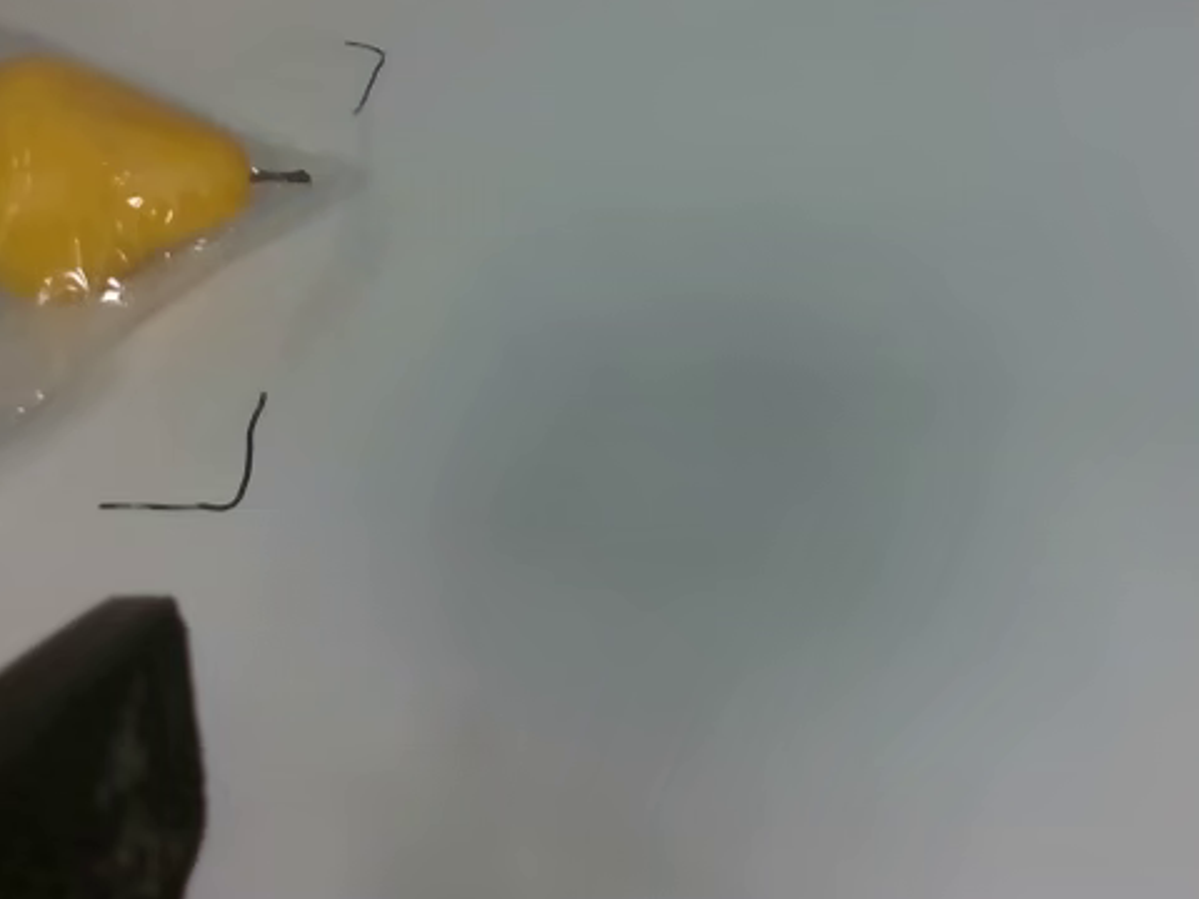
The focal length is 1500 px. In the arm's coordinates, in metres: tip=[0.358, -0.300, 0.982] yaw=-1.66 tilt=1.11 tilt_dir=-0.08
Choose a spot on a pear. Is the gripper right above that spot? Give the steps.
Pear: pixel (78, 176)
Going straight down, the gripper lands: below the picture
Error right in the picture ~ -0.214 m
Error up in the picture ~ 0.305 m
Picture right, in the arm's axes = (cos(yaw), sin(yaw)) = (cos(-1.66), sin(-1.66)) = (-0.089, -0.996)
Picture up, in the arm's axes = (-sin(yaw), cos(yaw)) = (0.996, -0.089)
Move = error right * picture right + error up * picture up = -0.214 * (-0.089, -0.996) + 0.305 * (0.996, -0.089) = (0.323, 0.186) m
Goal = tip + move = (0.358, -0.300) + (0.323, 0.186) = (0.681, -0.114) m
Length of the move = sqrt(0.323**2 + 0.186**2) = 0.373 m
Lined up (within 0.02 m)? 0.373 >= 0.02, so no
